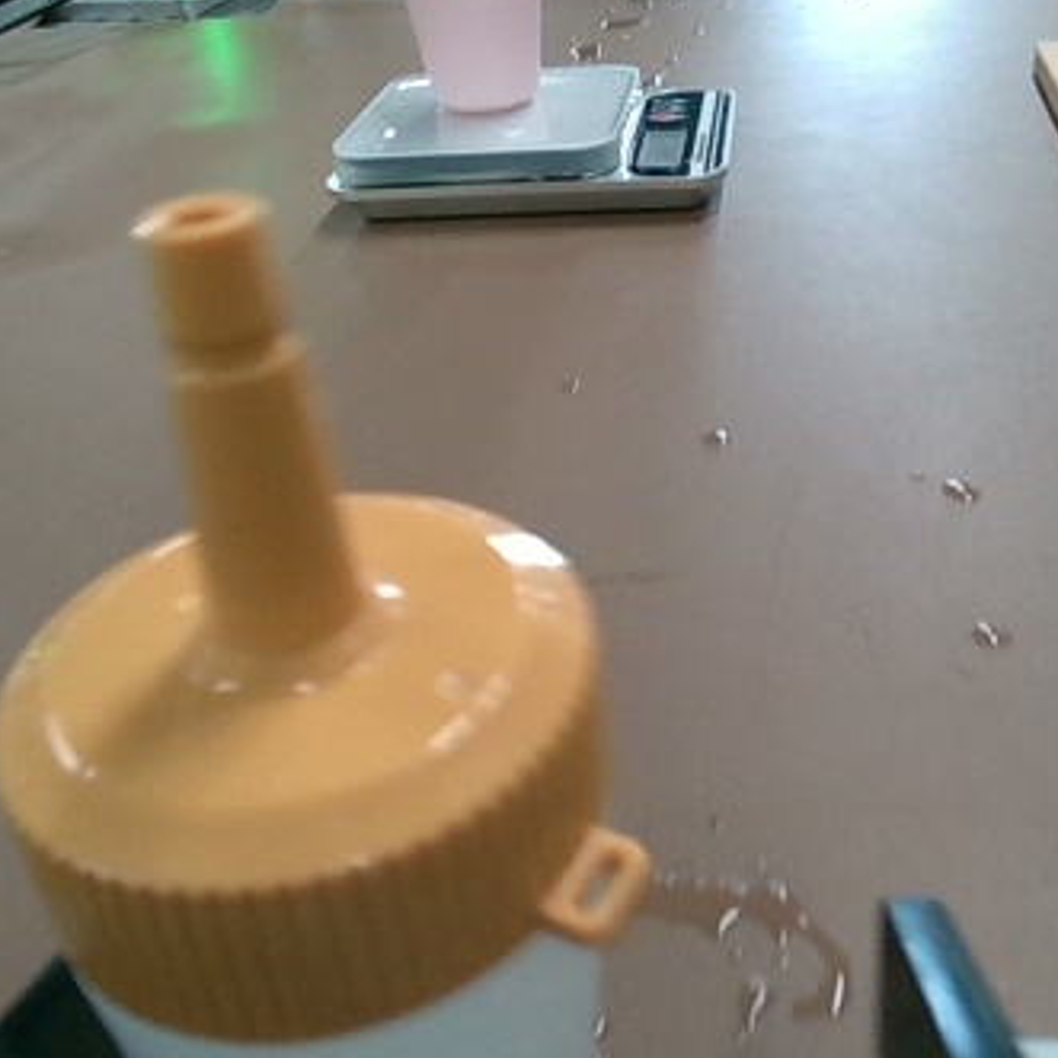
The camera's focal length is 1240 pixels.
(1) Going from the bottom of the image toward the top, which do you get to later: the narrow nozzle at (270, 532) or the orange cap at (298, 765)?
Solution: the narrow nozzle
(2) Drag the narrow nozzle horizontally toward the nearest side edge of the frame. Which of its sides is at the back, left or right?
Solution: right
(3) If your eyes travel down the frame, which of the orange cap at (298, 765) or the narrow nozzle is the final one they meet?
Solution: the orange cap
